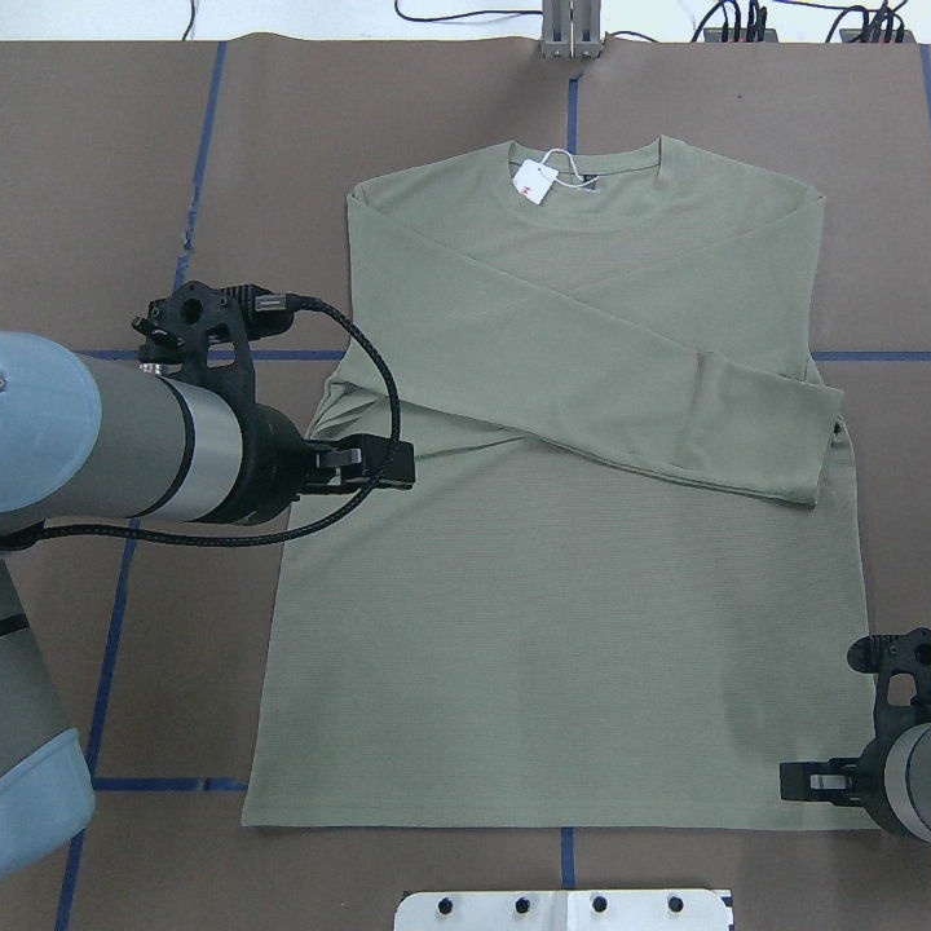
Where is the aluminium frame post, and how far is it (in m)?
(570, 29), 0.991 m
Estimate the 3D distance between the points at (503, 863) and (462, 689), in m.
0.144
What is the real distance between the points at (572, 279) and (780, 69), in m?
0.367
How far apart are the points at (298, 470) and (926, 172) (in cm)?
76.8
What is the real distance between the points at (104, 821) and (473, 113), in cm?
78.1
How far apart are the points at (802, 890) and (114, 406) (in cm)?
62.5
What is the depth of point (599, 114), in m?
1.004
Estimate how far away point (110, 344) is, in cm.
89.7
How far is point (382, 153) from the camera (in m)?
0.983
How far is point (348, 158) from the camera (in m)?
0.978
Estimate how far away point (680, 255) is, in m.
0.937
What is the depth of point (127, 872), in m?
0.730
